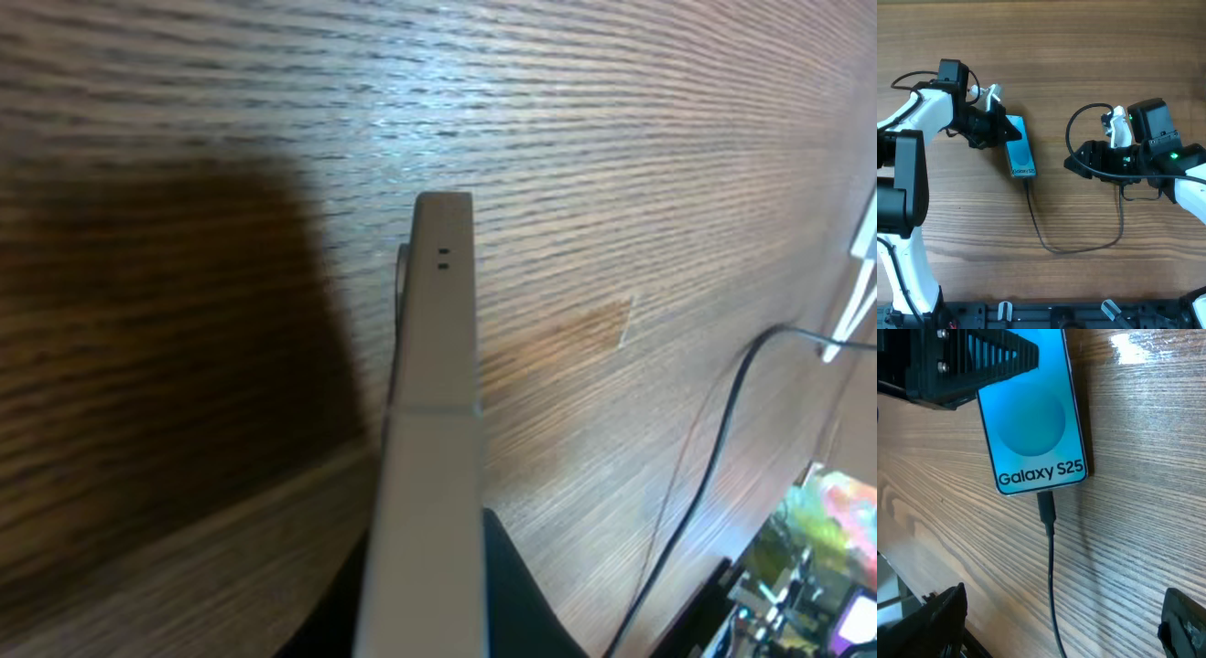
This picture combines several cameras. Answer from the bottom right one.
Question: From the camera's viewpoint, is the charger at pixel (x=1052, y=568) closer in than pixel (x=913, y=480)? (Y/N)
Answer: Y

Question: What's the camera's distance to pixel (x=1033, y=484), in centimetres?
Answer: About 22.0 cm

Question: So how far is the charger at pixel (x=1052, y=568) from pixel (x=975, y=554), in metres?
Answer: About 0.168 m

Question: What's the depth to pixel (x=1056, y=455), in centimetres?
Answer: About 21.4 cm

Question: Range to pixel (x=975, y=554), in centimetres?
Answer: About 38.9 cm

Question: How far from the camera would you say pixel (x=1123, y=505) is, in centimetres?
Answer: About 20.3 cm

